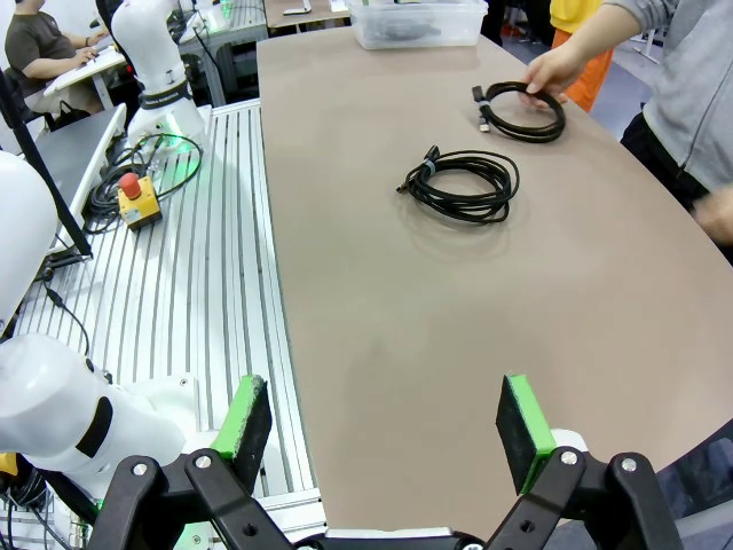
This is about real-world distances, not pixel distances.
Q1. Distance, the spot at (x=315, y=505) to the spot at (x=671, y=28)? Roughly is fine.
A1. 0.94 meters

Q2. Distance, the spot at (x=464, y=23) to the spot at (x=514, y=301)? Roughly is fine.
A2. 0.76 meters

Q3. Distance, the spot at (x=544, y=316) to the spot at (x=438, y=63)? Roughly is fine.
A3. 0.66 meters

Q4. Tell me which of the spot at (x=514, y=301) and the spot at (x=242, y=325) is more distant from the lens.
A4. the spot at (x=242, y=325)

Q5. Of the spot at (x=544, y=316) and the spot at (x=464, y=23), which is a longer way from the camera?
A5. the spot at (x=464, y=23)

